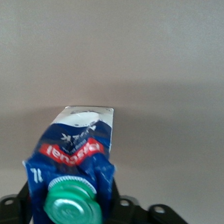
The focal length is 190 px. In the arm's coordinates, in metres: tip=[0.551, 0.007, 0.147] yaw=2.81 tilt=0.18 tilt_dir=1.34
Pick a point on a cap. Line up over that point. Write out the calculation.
Cap: pixel (73, 210)
Spot straight below the gripper: (76, 127)
Error right in the image ≈ 0.002 m
Error up in the image ≈ 0.024 m (measured parallel to the ground, though from here the point appears below the landing spot)
Image right, in the arm's axes = (cos(yaw), sin(yaw)) = (cos(2.81), sin(2.81)) = (-0.946, 0.326)
Image up, in the arm's axes = (-sin(yaw), cos(yaw)) = (-0.326, -0.946)
Move = error right × image right + error up × image up = 0.002 × (-0.946, 0.326) + 0.024 × (-0.326, -0.946) = (-0.010, -0.022) m
New position = tip + move = (0.551, 0.007) + (-0.010, -0.022) = (0.541, -0.015) m
Length of the move = √((-0.010)² + (-0.022)²) = 0.024 m
Lined up before moving (within 0.02 m)? 0.024 ≥ 0.02, so no
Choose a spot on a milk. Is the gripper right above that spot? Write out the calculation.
Milk: pixel (77, 145)
Spot straight below the gripper: (76, 127)
Error right in the image ≈ 0.004 m
Error up in the image ≈ 0.044 m (measured parallel to the ground, though from here the point appears below the landing spot)
Image right, in the arm's axes = (cos(yaw), sin(yaw)) = (cos(2.81), sin(2.81)) = (-0.946, 0.326)
Image up, in the arm's axes = (-sin(yaw), cos(yaw)) = (-0.326, -0.946)
Move = error right × image right + error up × image up = 0.004 × (-0.946, 0.326) + 0.044 × (-0.326, -0.946) = (-0.018, -0.040) m
New position = tip + move = (0.551, 0.007) + (-0.018, -0.040) = (0.533, -0.033) m
Length of the move = √((-0.018)² + (-0.040)²) = 0.044 m
Lined up (within 0.02 m)? 0.044 ≥ 0.02, so no
